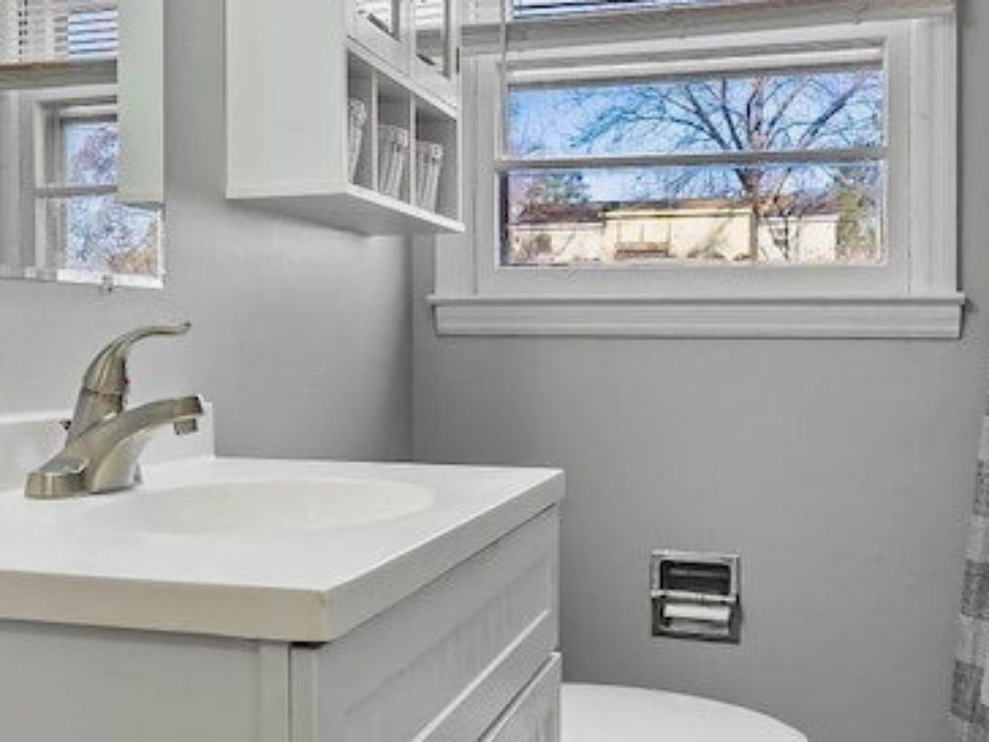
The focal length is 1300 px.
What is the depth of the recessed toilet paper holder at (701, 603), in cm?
243.2
